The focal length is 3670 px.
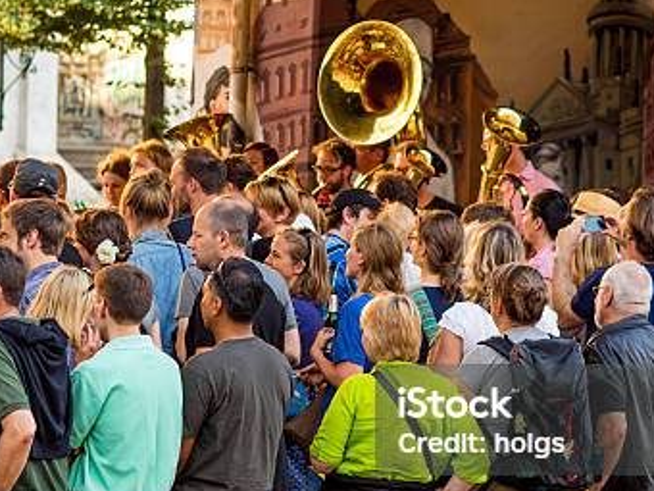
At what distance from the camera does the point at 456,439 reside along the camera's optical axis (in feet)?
42.1

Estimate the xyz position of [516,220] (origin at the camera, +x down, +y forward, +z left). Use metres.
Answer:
(-0.13, 18.39, -0.95)

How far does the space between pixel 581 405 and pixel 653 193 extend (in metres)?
2.28

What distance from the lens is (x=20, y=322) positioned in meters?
11.8

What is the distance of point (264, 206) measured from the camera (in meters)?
16.6

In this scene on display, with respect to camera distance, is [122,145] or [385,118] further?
[122,145]

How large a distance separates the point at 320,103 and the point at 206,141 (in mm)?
1368

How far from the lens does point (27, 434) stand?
37.7ft

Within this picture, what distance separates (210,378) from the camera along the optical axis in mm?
12470

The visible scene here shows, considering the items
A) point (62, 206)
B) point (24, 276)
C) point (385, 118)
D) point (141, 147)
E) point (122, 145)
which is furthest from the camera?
point (122, 145)

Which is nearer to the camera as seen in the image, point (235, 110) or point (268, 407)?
point (268, 407)

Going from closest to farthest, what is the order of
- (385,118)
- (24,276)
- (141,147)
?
(24,276) → (141,147) → (385,118)

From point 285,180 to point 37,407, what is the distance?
551 cm

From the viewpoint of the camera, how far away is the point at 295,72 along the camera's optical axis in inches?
1047

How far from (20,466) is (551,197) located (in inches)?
228

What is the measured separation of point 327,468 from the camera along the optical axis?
1279 centimetres

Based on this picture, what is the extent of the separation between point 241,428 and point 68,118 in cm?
5090

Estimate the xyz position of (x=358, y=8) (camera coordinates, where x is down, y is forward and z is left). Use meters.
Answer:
(-1.72, 26.71, -0.23)

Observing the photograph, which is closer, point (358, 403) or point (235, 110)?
point (358, 403)

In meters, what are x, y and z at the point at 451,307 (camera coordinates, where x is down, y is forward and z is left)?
(0.24, 14.50, -0.49)

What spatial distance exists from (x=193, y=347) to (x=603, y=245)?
1.87m

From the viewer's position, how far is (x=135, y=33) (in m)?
48.7

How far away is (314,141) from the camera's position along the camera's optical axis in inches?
1044
